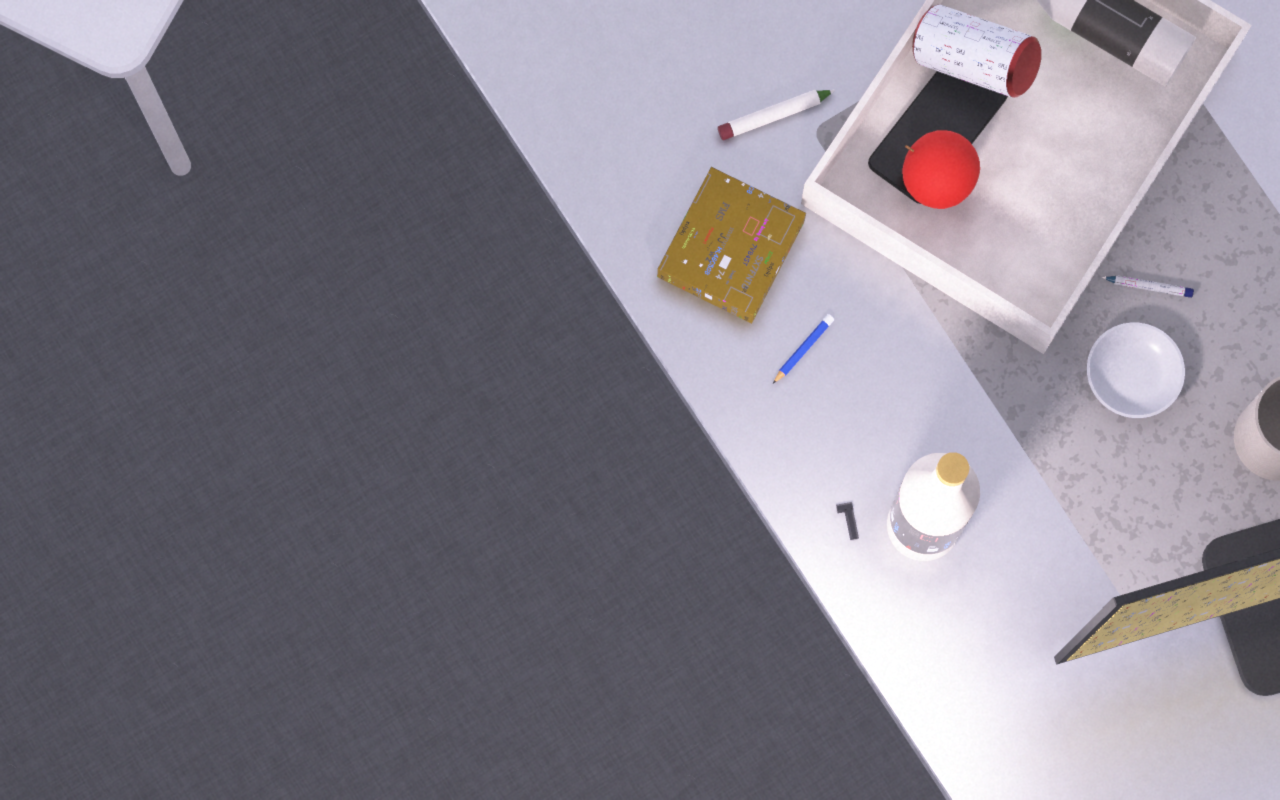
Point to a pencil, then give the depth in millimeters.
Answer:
[804, 347], 3217 millimeters

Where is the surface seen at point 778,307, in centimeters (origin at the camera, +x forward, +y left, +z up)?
(323.5, -14.5, 9.7)

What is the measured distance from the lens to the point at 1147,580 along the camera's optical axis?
3.173m

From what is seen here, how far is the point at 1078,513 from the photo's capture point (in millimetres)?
3188

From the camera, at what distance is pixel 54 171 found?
417.7 centimetres

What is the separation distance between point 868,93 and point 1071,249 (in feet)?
0.893

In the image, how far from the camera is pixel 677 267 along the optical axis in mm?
3207

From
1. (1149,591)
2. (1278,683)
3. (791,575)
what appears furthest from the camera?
(791,575)

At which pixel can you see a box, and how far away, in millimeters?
(731,245), 3212 millimeters

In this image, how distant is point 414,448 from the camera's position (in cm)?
409.6

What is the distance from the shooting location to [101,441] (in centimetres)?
409.7

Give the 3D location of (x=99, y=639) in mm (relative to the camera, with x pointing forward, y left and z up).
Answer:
(4040, 708, -314)

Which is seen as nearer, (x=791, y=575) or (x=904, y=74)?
(x=904, y=74)

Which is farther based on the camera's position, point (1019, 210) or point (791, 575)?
point (791, 575)

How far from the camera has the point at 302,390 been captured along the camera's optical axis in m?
4.113

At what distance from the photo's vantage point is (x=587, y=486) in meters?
4.086

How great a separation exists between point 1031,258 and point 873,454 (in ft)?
0.884

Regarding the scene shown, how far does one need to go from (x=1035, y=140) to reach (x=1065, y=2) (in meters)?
0.155

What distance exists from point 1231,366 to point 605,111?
28.00 inches
